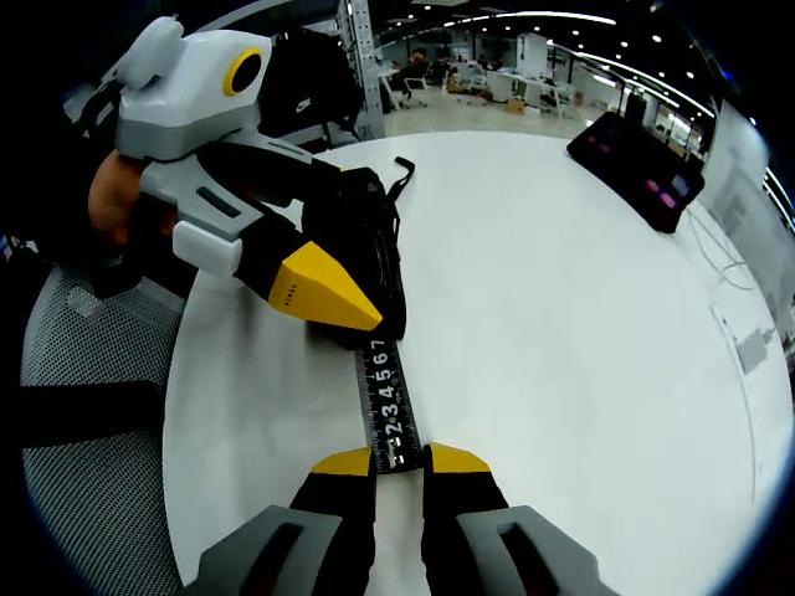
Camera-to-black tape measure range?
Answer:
11.3 cm
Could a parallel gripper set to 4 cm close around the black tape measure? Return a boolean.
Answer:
true
